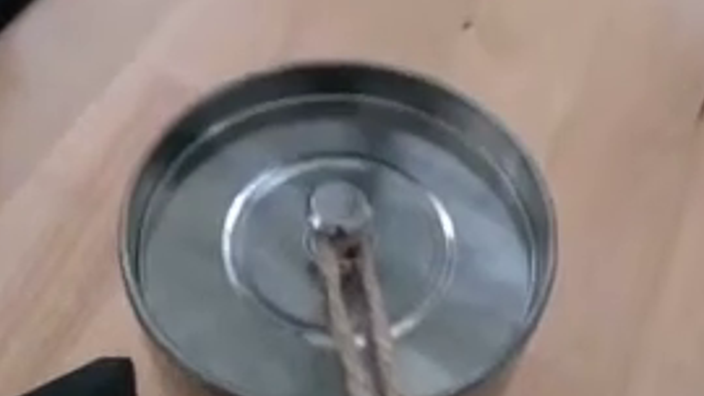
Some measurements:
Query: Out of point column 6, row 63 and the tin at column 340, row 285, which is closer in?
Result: the tin at column 340, row 285
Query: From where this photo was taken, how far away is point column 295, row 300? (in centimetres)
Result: 13.2 cm
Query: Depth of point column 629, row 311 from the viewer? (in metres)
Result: 0.238 m
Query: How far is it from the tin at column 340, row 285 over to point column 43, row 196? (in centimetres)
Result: 15.4 cm
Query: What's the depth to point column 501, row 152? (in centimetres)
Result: 15.0 cm
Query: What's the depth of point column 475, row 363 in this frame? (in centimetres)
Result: 12.6 cm
